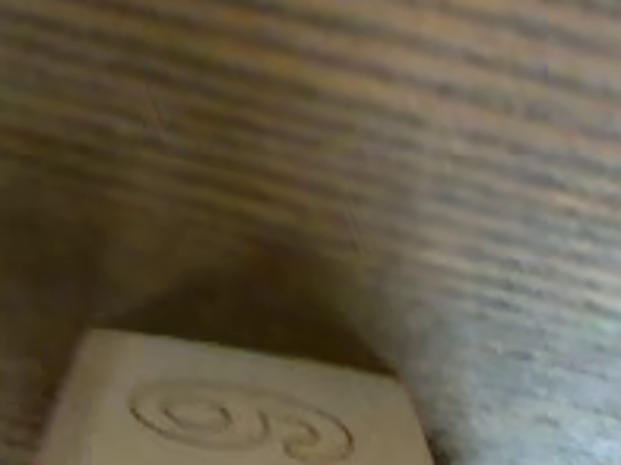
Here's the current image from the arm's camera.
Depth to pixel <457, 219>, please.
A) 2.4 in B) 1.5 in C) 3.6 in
C
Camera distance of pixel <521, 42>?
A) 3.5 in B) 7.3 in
A
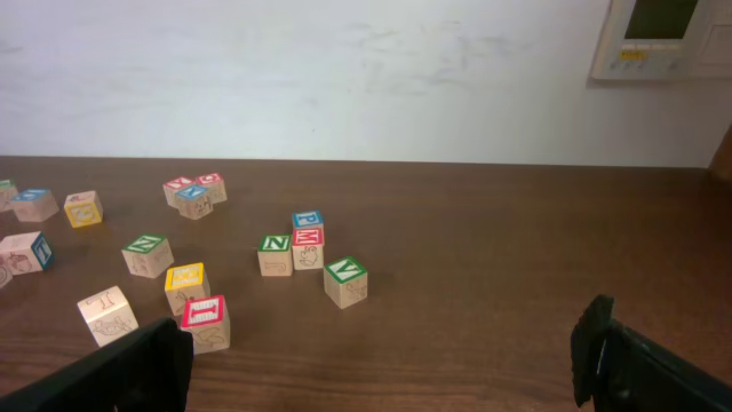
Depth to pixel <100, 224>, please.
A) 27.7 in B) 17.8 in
B
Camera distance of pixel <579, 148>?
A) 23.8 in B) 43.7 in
A
